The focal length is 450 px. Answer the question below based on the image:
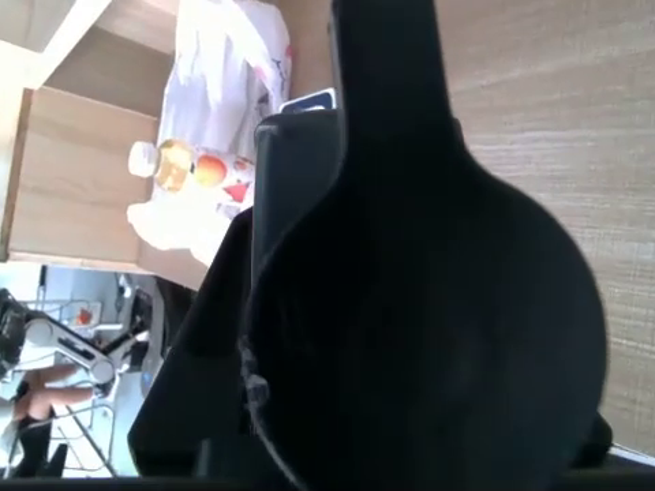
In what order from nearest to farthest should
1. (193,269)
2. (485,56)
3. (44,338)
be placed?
(485,56), (193,269), (44,338)

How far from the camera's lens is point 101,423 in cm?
304.0

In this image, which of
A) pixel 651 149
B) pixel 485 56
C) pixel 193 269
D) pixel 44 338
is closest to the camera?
pixel 651 149

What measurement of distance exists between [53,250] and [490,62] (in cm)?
83.3

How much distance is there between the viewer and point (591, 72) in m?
0.332

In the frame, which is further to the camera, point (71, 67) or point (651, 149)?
point (71, 67)

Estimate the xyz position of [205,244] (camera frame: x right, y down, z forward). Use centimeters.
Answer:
(-15.3, -0.1, 54.7)

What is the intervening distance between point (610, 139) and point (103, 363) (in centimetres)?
217.9

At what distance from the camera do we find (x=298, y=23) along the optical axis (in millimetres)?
612

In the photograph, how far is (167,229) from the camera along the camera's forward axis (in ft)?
1.776

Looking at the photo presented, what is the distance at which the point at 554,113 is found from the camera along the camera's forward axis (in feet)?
1.137

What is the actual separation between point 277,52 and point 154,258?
0.520m

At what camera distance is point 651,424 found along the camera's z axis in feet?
0.921

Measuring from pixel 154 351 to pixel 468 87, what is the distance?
1946mm

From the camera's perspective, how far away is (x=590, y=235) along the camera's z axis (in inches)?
12.47

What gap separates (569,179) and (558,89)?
72 mm

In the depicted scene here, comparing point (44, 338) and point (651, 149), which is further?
point (44, 338)

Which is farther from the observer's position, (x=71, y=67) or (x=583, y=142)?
(x=71, y=67)

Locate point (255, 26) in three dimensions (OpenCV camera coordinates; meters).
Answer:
(-0.089, -0.273, 0.545)

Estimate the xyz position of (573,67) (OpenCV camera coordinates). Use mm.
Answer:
(182, -132, 341)

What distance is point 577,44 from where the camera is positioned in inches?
13.49

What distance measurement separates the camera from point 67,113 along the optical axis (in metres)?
0.822

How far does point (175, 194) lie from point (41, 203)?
0.472 m
